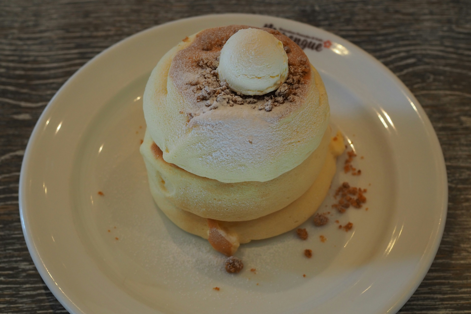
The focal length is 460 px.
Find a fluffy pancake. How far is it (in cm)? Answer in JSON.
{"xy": [265, 221], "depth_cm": 29.3}
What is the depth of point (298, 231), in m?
0.299
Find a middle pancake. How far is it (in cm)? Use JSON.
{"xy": [231, 193], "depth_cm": 27.2}
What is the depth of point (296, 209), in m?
0.298
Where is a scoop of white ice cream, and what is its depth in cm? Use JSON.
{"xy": [253, 62], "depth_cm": 23.4}
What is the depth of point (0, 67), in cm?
38.2
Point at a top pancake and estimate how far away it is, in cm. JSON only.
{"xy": [230, 116], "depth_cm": 23.8}
